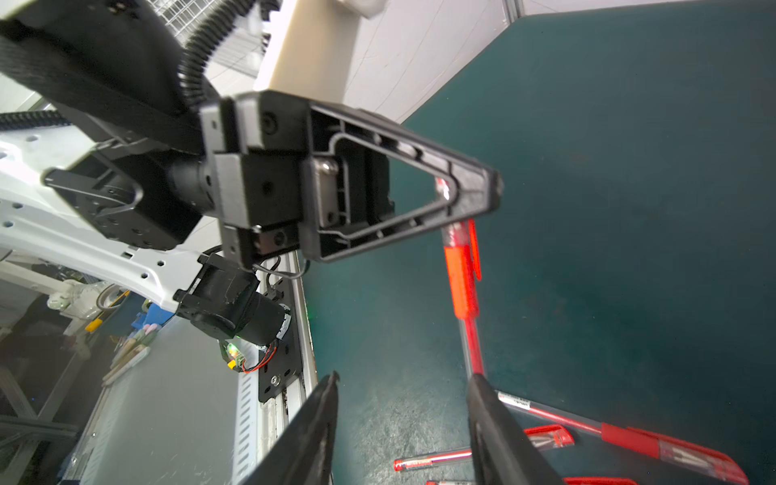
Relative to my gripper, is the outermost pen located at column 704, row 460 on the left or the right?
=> right
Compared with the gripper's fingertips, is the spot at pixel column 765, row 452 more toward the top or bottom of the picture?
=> bottom
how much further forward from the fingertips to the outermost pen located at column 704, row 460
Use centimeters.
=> 2.9
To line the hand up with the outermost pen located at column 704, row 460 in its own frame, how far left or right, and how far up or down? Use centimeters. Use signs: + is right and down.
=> 18.5, 9.9
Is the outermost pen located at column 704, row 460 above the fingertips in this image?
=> no
